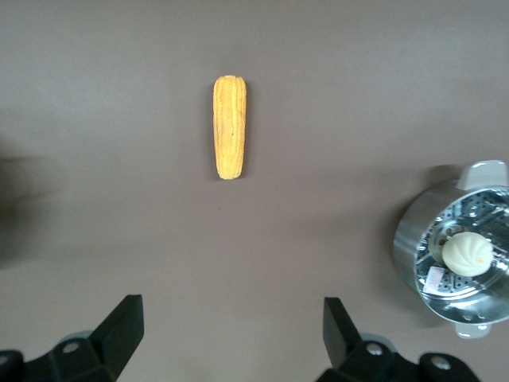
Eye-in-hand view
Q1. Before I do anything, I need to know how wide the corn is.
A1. About 0.045 m

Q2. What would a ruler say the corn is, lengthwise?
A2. About 0.151 m

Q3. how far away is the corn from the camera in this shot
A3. About 0.443 m

